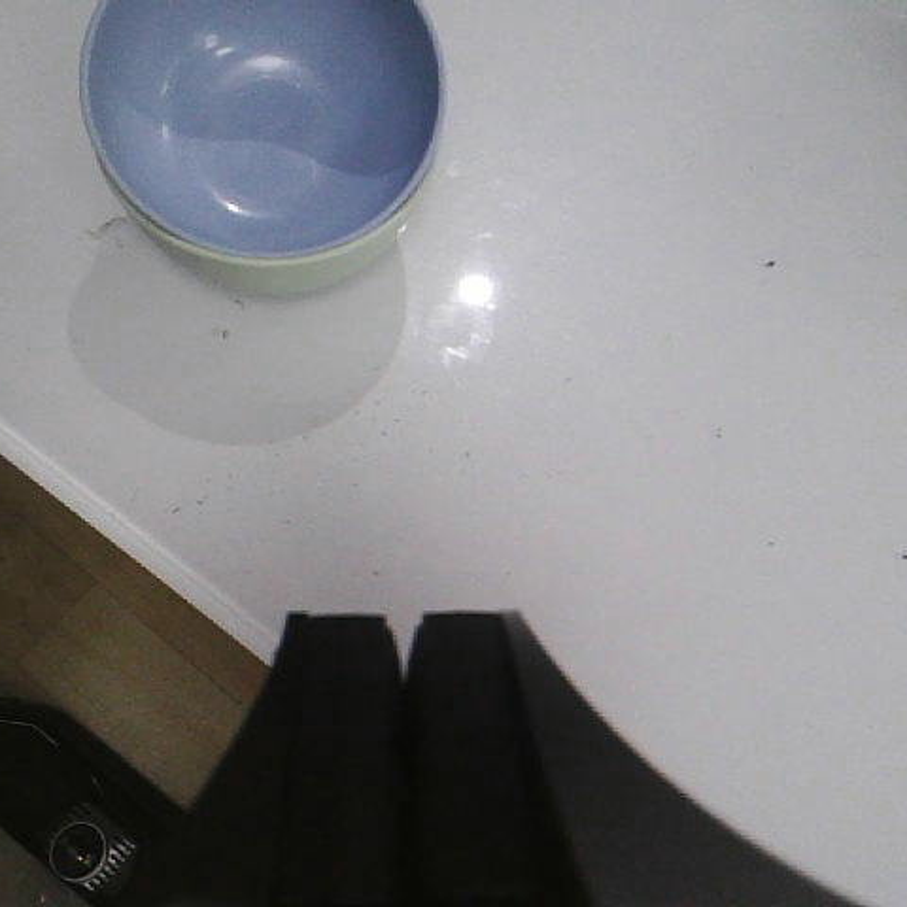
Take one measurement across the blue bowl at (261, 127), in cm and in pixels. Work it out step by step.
Actual size ≈ 13.1 cm
Opposite edges: (87, 129), (437, 129)
Size in the image = 437 - 87 = 350 px
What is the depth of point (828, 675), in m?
0.348
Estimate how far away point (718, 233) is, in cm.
42.6
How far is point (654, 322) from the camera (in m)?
0.405
